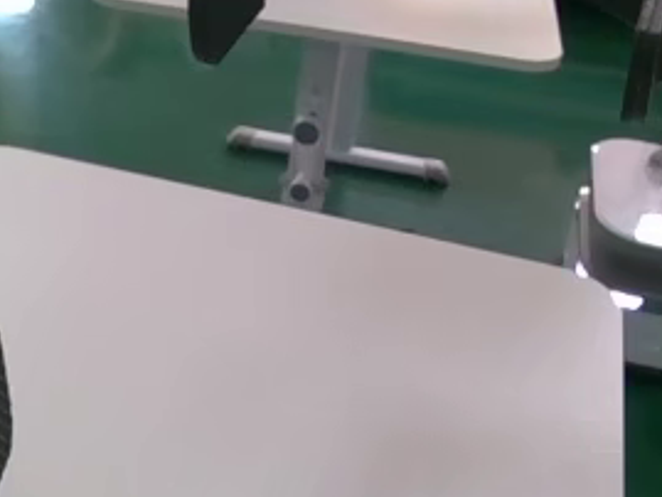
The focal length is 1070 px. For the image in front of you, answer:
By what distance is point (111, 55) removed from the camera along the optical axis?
3.09 meters

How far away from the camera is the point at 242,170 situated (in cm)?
259.9

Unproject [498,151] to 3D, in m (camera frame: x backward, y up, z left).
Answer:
(-2.962, 0.263, -0.451)

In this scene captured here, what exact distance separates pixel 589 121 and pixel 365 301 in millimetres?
2501

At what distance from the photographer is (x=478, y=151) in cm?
295.0

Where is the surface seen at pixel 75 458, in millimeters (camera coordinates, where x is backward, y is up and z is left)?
(-650, -130, 159)

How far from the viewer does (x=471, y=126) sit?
3086 mm

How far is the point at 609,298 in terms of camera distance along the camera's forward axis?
2.850ft

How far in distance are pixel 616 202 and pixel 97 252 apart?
4.533 ft

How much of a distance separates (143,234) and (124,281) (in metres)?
0.07

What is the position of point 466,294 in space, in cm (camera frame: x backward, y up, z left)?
(-85.5, -3.7, -10.6)

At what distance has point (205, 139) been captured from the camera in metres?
2.71

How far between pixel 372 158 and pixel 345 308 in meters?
1.94

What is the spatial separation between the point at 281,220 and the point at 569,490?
0.36 meters

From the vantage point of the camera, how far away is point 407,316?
82.0 cm

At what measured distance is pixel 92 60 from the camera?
119.26 inches

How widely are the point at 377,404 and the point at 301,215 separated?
0.810 feet

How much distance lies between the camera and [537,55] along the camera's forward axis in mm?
1420
